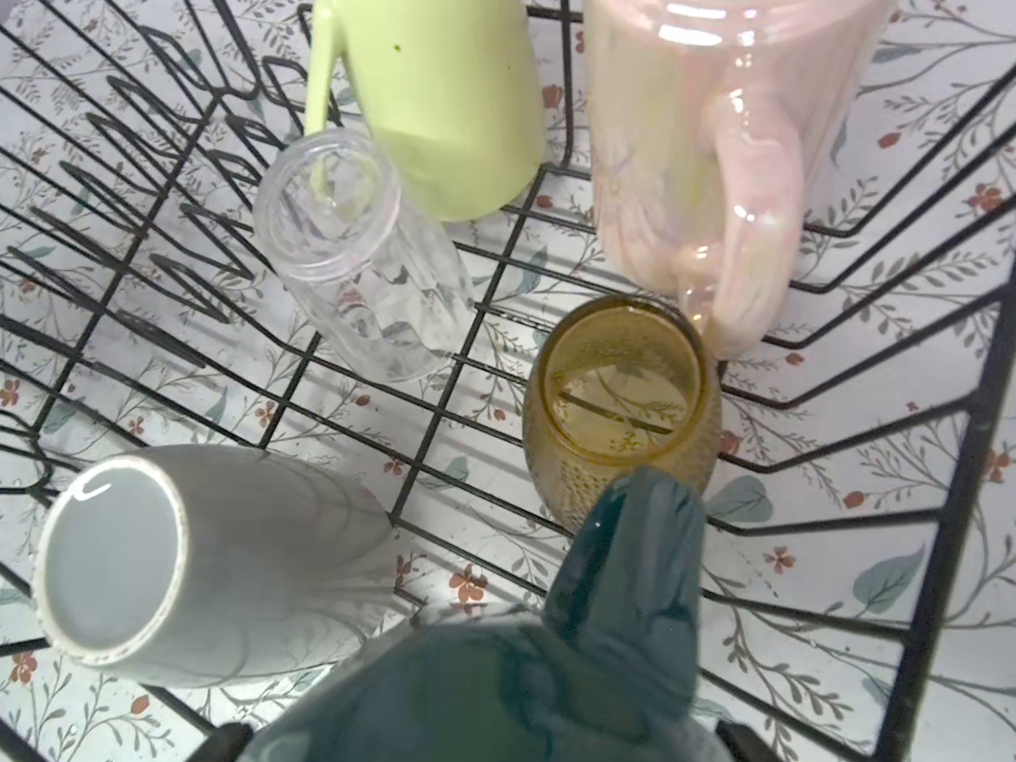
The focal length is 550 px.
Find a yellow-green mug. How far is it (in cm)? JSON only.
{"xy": [429, 33], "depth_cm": 19.6}
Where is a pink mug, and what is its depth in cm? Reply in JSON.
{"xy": [728, 57], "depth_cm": 13.6}
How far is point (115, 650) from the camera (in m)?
0.142
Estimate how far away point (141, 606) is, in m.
0.144
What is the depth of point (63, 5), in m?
0.453
